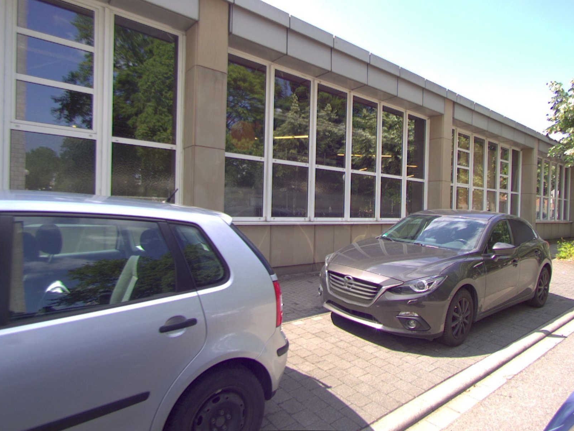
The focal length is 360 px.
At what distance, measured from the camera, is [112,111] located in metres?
5.49

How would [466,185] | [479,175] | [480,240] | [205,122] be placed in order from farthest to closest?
[479,175] → [466,185] → [205,122] → [480,240]

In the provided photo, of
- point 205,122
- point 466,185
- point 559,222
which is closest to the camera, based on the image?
point 205,122

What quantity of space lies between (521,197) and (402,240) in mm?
13646

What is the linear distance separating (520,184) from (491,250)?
13697 millimetres

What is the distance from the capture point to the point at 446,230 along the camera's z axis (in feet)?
19.0

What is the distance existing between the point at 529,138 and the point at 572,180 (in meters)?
8.43

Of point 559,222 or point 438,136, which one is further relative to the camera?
point 559,222

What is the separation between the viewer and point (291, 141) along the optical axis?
1026 inches

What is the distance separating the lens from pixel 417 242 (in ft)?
15.4

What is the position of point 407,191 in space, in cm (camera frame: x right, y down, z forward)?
(346, -65, 1002)

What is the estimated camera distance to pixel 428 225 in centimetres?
597

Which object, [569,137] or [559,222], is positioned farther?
[559,222]

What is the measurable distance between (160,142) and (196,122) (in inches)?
27.6

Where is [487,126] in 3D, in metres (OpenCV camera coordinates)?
(6.92, -2.95, 11.97)

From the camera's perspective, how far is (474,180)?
1245 cm

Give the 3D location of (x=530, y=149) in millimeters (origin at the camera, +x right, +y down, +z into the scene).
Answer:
(10672, -2763, 15102)

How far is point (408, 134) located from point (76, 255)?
30.1 ft

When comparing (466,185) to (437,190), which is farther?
(466,185)

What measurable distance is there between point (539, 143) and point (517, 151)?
2.82ft

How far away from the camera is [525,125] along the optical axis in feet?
45.1

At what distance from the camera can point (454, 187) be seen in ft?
38.6

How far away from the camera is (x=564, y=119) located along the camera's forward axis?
1003 centimetres
